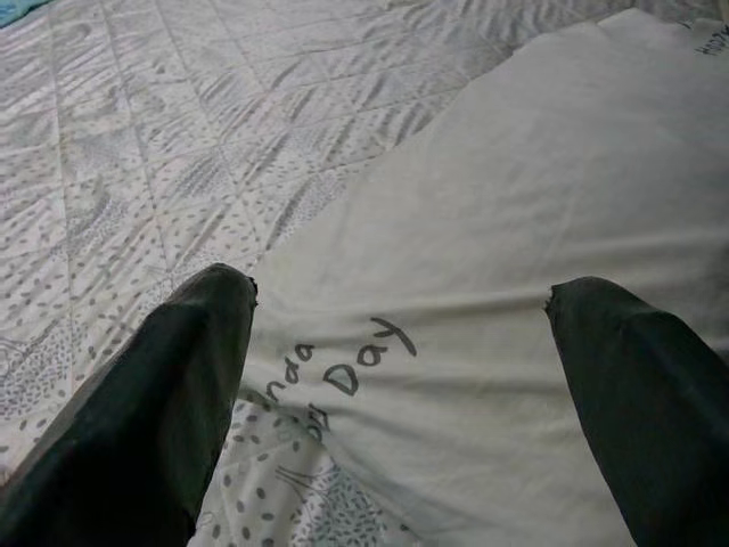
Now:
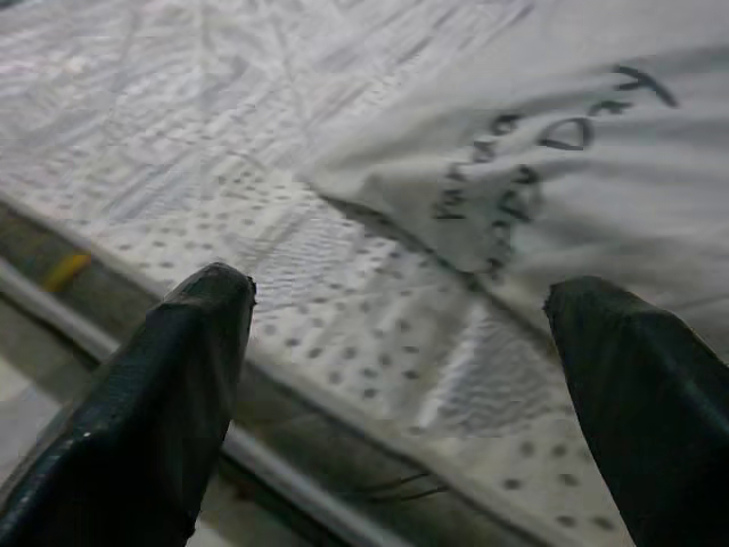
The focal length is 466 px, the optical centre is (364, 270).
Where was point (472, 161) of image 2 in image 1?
[285, 378]
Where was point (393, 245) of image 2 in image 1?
[251, 406]
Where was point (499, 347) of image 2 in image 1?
[338, 499]
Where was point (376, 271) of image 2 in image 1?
[235, 439]
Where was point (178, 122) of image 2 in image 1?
[43, 280]
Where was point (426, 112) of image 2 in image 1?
hidden
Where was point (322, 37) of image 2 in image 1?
[182, 141]
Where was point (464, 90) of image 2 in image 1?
[276, 303]
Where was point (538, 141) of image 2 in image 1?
[324, 378]
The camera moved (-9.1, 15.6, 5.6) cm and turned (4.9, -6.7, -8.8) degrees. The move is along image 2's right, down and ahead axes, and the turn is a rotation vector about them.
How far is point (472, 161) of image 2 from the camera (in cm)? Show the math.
Same point in image 1: (285, 378)
Lens distortion: small
With the camera's turn undone = (285, 378) rotated by (-4.9, 6.7, 8.8) degrees = (320, 409)
Shift in y = 409 - 161 = 248 px
Pixels from centre = 409 - 270 = 139 px
Depth = (focal length * move down - pixels from centre * move ahead) / shift = (466 * 15.6 - 139 * 5.6) / 248 = (7269.6 - 778.4) / 248 = 6491.2 / 248 = 26.2 cm
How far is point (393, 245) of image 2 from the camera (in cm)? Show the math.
Same point in image 1: (251, 406)
Lens distortion: small
With the camera's turn undone = (251, 406) rotated by (-4.9, 6.7, 8.8) degrees = (282, 431)
Shift in y = 431 - 245 = 186 px
Pixels from centre = 431 - 270 = 161 px
Depth = (focal length * move down - pixels from centre * move ahead) / shift = (466 * 15.6 - 161 * 5.6) / 186 = (7269.6 - 901.6) / 186 = 6368 / 186 = 34.2 cm
